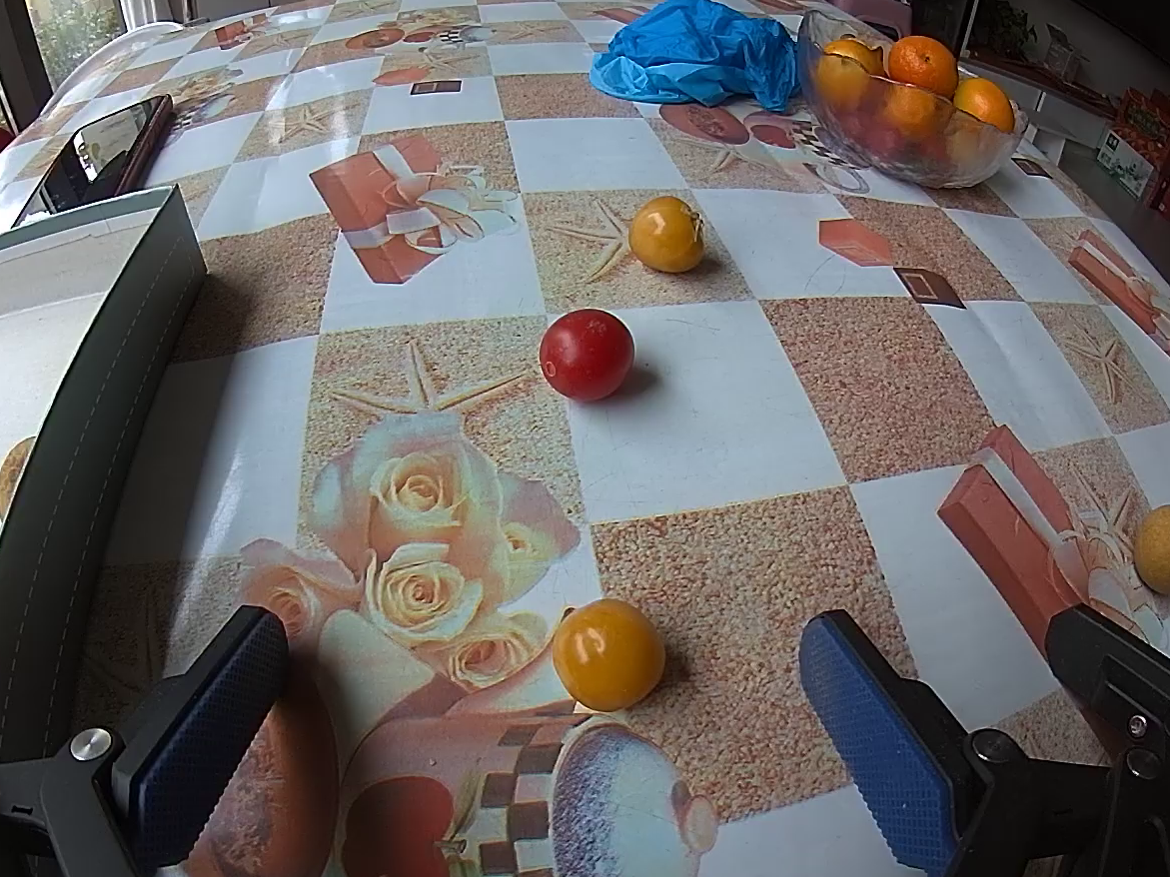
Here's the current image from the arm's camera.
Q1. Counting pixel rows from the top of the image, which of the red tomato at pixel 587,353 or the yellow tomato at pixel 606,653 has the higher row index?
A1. The yellow tomato.

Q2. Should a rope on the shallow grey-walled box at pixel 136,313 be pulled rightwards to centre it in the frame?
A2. Yes.

